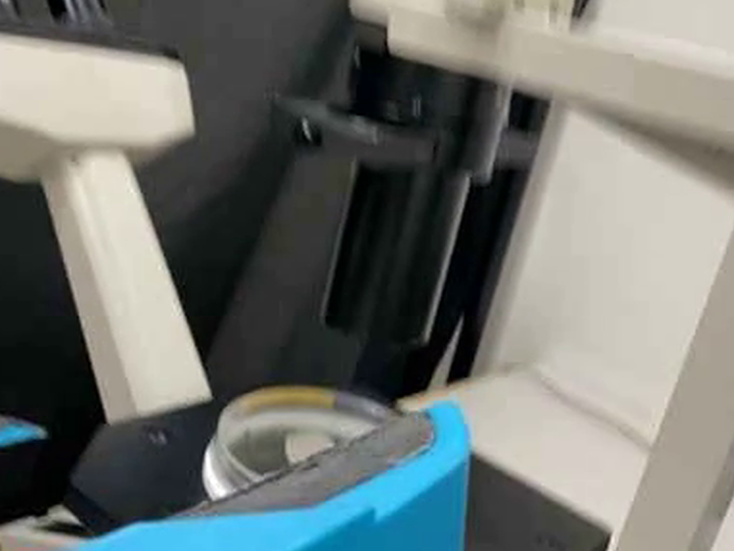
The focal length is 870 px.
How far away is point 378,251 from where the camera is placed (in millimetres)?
332

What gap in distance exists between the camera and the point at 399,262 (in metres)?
0.33

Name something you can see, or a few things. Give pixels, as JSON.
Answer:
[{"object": "dish", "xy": [272, 434]}]

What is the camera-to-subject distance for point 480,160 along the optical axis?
0.33 metres

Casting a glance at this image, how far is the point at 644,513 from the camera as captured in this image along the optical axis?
271mm

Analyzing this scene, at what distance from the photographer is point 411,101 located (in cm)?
31.4

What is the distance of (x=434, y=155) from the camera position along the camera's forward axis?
0.32 metres

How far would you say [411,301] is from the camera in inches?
13.37

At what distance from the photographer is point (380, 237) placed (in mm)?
330
